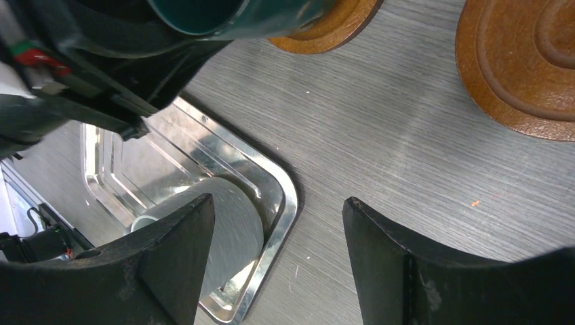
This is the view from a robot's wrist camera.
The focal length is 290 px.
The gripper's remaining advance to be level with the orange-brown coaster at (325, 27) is 116 millimetres.
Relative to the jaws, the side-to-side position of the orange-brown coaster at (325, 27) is 32 millimetres right.
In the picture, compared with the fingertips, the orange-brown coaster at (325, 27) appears higher.
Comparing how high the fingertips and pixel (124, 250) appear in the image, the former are higher.
